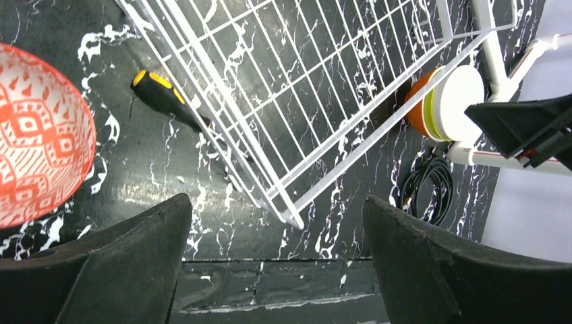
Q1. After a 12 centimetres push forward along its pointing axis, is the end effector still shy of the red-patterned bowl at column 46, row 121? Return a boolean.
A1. false

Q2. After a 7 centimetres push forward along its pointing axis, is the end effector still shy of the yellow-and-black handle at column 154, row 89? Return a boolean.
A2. true

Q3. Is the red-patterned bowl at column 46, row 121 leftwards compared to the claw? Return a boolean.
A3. true

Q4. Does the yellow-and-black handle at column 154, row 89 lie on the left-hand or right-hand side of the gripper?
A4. left

